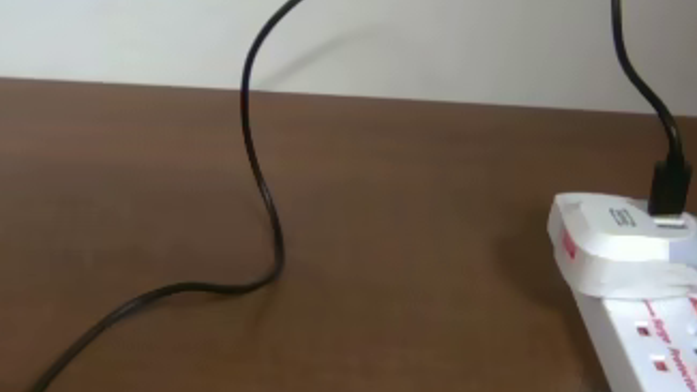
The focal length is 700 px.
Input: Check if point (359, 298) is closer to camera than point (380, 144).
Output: yes
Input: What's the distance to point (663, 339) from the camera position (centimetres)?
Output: approximately 34.5 cm
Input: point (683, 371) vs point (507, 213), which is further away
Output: point (507, 213)
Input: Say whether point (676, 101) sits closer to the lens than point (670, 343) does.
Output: no
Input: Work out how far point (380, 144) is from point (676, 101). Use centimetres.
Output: approximately 27.8 cm
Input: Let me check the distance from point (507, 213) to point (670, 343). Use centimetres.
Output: approximately 16.0 cm
